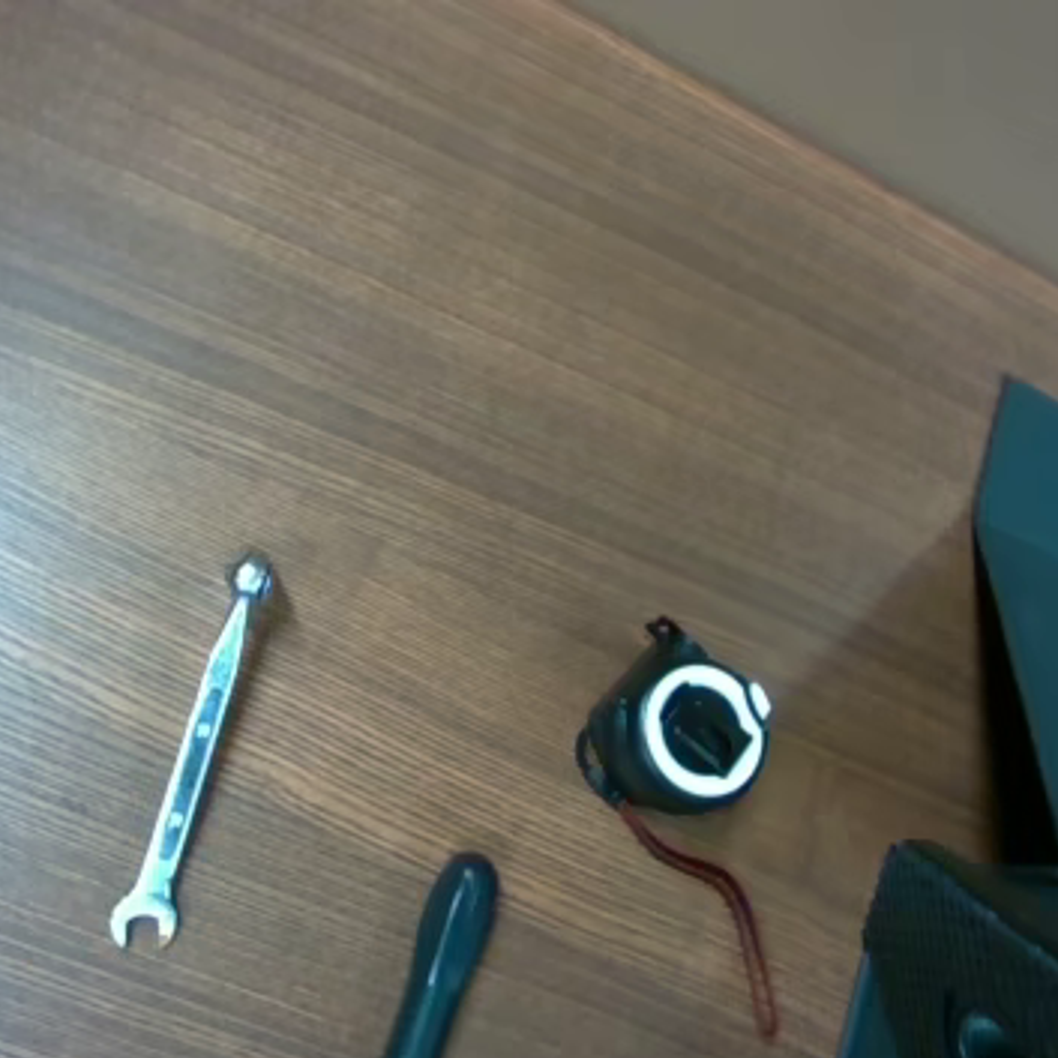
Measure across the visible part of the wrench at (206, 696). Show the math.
Actual size ≈ 12.1 cm
Edges: (145, 915), (246, 554)
Size in the image = √((246 − 145)² + (915 − 554)²) = 375 px
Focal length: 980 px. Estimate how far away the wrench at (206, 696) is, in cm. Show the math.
Distance = focal length × actual size ÷ size in the image = 980 × 12.1 ÷ 375 = 31.6 cm
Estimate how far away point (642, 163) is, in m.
0.439
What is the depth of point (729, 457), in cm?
40.6
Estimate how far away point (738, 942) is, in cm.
34.9
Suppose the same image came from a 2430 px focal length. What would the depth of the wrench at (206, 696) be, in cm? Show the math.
Distance = focal length × actual size ÷ size in the image = 2430 × 12.1 ÷ 375 = 78.4 cm
